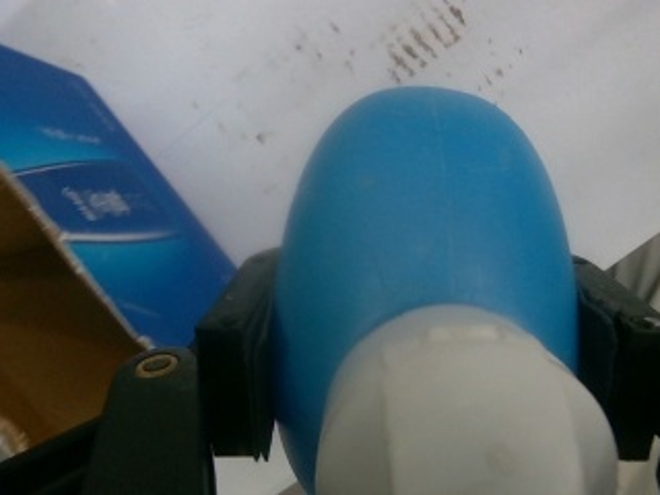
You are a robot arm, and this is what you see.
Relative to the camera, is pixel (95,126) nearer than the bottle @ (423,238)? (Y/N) N
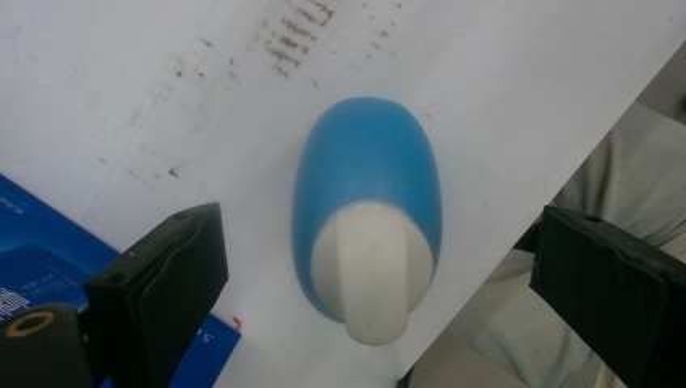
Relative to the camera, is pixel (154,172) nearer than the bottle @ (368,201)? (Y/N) N
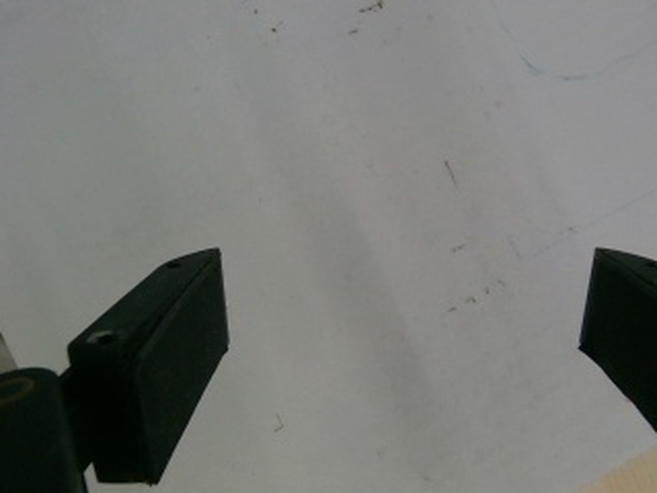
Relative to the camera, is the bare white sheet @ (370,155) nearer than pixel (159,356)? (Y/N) N
